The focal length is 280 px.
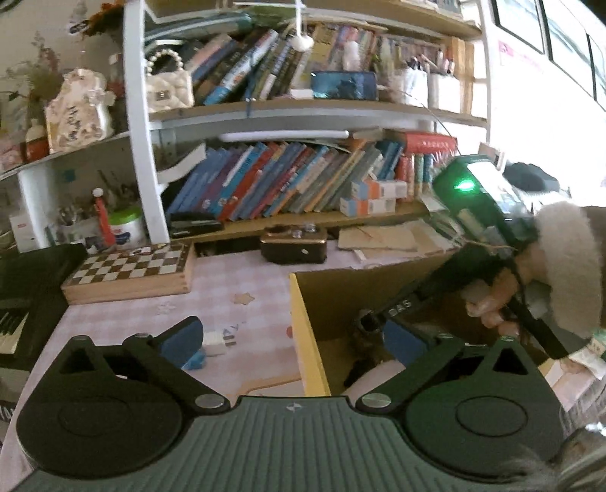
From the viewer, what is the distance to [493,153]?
0.530 m

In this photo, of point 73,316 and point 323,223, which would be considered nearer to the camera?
point 73,316

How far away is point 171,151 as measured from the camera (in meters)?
0.744

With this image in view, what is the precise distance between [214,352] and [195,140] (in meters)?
0.615

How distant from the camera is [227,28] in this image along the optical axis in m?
0.457

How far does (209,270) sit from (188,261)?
0.196ft

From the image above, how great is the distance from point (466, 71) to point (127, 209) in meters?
1.068

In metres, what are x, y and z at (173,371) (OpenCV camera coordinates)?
(-0.034, 0.035, 0.071)

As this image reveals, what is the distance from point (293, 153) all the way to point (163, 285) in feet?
1.393

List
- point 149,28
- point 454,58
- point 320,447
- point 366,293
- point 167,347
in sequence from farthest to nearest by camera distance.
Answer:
point 454,58 → point 149,28 → point 366,293 → point 167,347 → point 320,447

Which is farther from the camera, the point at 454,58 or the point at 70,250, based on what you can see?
the point at 454,58

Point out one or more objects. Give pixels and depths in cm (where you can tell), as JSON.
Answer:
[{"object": "wooden chessboard case", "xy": [133, 271], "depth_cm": 48.2}, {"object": "black keyboard", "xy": [23, 303]}]

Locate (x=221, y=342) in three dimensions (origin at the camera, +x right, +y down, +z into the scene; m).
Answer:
(-0.094, 0.119, 0.350)

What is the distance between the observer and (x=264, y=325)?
41.4 centimetres

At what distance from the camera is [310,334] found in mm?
228

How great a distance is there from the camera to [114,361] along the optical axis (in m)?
0.077

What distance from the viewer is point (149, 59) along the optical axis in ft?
1.449

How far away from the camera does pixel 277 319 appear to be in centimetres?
42.7
